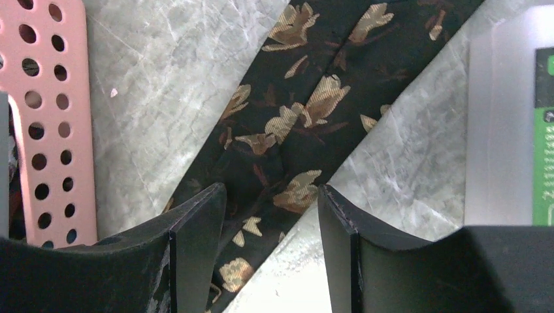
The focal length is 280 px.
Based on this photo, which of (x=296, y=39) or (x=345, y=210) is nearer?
(x=345, y=210)

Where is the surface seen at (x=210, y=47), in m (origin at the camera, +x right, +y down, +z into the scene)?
(-0.040, -0.061, 0.158)

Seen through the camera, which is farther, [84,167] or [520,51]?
[84,167]

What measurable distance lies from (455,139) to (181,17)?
16.3 centimetres

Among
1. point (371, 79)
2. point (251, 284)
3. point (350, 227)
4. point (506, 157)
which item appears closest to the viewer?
point (350, 227)

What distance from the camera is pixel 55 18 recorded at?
0.478 ft

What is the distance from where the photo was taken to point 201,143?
165mm

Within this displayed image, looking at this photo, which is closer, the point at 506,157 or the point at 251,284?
the point at 506,157

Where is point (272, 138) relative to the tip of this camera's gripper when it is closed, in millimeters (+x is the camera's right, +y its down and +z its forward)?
(1, -28, 6)

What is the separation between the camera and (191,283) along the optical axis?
9.4 cm

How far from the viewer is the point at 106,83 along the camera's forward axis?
0.168 meters

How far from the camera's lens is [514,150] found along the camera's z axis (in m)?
0.109

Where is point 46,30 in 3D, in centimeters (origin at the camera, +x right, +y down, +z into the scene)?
(-11.5, -6.1, 13.7)

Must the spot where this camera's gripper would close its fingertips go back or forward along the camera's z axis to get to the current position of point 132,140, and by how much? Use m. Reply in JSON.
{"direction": "forward", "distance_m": 0.021}

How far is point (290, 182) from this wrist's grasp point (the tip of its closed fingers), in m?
0.013

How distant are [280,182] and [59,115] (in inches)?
4.72

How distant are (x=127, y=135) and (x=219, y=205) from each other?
8.1 centimetres

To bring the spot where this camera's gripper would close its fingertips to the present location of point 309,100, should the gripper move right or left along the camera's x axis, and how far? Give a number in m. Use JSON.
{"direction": "right", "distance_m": 0.020}

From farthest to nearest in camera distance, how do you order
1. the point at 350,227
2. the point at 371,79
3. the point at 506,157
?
the point at 371,79
the point at 506,157
the point at 350,227

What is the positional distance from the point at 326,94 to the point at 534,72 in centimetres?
8.3

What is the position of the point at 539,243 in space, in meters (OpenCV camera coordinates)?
(0.030, 0.010, 0.033)

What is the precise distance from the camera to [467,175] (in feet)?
0.480

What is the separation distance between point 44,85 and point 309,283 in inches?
6.85

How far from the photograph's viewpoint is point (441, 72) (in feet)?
0.474

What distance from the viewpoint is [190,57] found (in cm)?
16.0

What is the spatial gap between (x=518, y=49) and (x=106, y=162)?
213mm

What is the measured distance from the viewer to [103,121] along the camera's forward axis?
17.1 cm
